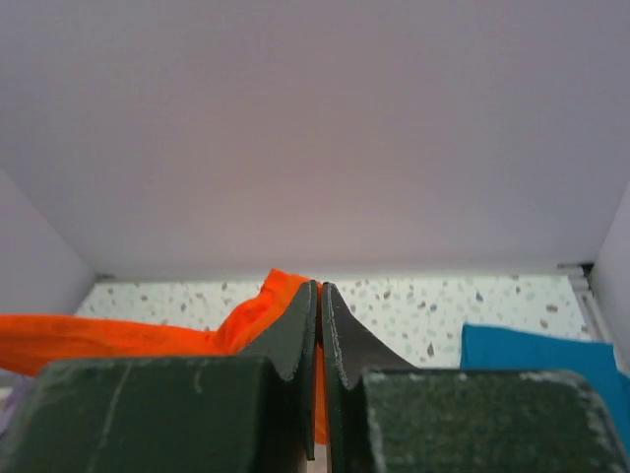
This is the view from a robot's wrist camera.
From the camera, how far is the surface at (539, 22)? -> 49.3 cm
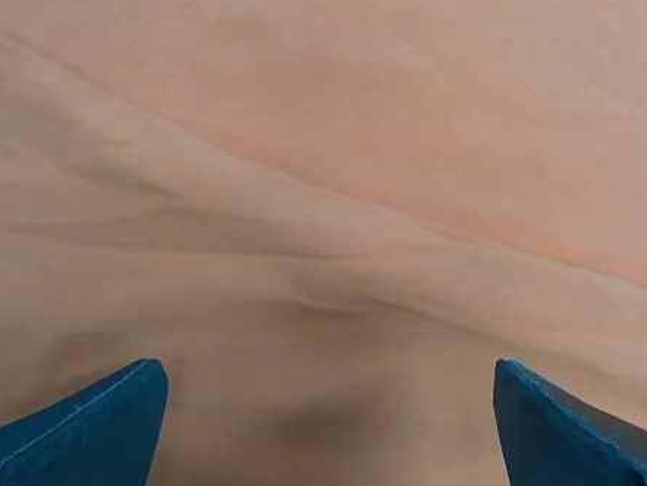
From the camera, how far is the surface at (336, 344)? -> 18.4 cm
